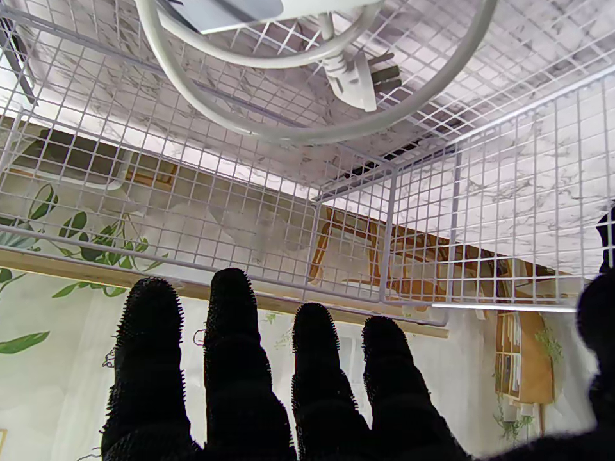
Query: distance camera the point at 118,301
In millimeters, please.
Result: The camera is 647mm from the point at 118,301.
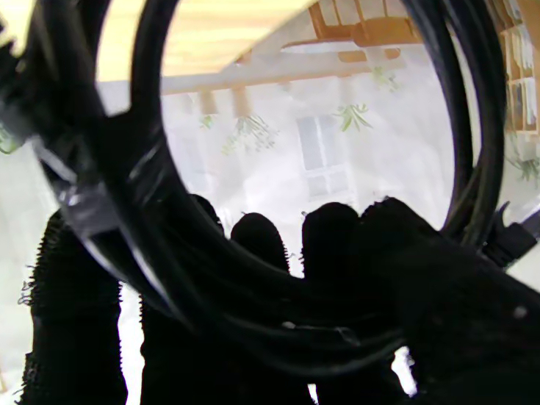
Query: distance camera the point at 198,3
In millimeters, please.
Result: The camera is 227mm from the point at 198,3.
